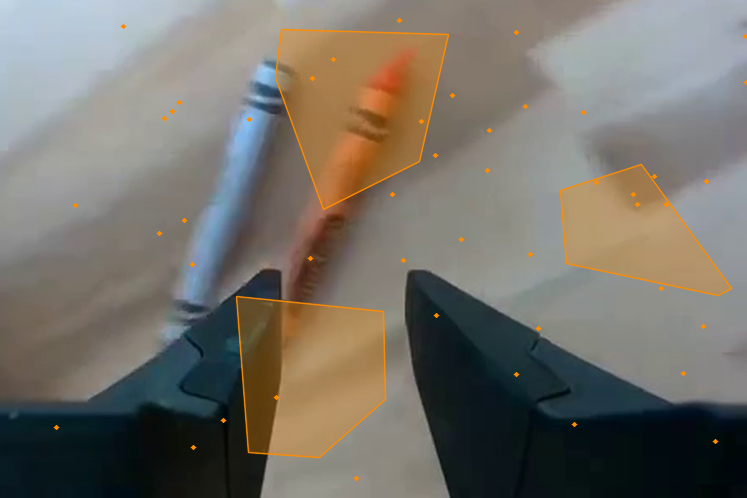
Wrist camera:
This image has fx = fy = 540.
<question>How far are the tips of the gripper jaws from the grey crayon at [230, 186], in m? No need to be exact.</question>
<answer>0.05 m</answer>
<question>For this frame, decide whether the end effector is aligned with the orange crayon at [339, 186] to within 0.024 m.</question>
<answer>yes</answer>
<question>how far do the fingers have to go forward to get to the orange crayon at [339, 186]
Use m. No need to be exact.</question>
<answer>0.03 m</answer>
